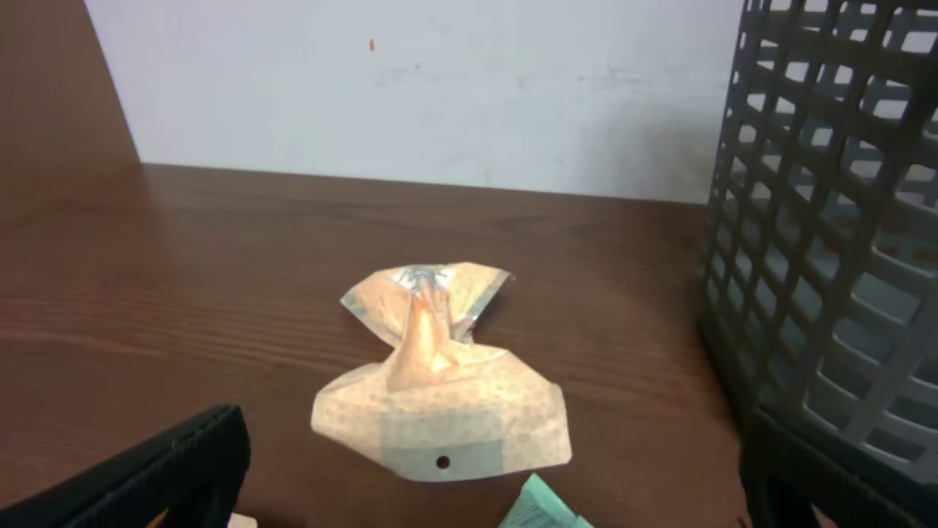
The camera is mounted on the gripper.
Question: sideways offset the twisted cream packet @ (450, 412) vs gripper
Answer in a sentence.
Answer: Compared with the fingertips, the twisted cream packet @ (450, 412) sits off to the side by 11 millimetres to the left.

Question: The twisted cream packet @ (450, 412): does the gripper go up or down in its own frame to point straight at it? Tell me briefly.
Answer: It's down in the gripper's frame.

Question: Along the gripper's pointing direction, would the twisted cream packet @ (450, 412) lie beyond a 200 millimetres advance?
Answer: no

